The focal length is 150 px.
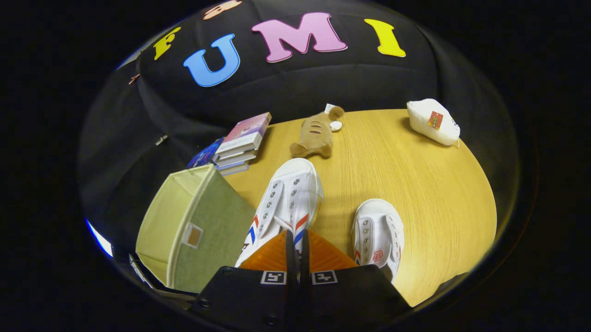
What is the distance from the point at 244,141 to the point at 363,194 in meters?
0.362

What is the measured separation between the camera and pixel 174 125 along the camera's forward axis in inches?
29.00

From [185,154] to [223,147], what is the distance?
0.723 m

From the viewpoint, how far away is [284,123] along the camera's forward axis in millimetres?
658

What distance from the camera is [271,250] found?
0.327 feet

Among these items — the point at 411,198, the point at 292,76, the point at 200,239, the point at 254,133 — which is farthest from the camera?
the point at 292,76

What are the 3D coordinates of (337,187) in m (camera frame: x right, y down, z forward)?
(0.085, 0.040, 0.334)

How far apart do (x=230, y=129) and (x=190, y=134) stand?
34.4 cm

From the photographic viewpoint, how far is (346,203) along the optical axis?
0.298 metres

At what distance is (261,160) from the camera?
0.498 m

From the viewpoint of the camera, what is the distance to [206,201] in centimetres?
19.9

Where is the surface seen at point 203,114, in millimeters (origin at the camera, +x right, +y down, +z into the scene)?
(-574, -398, 714)

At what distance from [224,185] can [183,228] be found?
4.73 inches

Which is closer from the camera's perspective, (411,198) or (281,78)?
(411,198)

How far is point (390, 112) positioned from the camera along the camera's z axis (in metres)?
0.514

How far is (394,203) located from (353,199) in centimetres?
9.0

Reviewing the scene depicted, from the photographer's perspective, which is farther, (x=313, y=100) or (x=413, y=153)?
(x=313, y=100)

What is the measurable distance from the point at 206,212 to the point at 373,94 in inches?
30.17

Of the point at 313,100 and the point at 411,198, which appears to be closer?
the point at 411,198

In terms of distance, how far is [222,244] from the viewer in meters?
0.207

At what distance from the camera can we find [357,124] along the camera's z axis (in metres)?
0.496

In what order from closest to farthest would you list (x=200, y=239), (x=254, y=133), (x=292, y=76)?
(x=200, y=239) < (x=254, y=133) < (x=292, y=76)

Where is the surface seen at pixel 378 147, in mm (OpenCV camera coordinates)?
(223, -79, 385)
